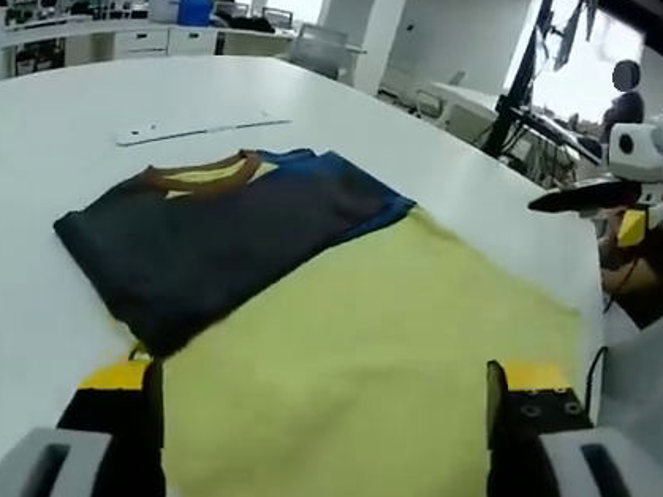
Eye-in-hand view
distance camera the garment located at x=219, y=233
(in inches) 10.0 inches
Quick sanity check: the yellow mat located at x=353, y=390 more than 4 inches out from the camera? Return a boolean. true
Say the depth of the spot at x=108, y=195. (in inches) 9.8 inches
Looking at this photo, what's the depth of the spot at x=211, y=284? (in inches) 8.4 inches
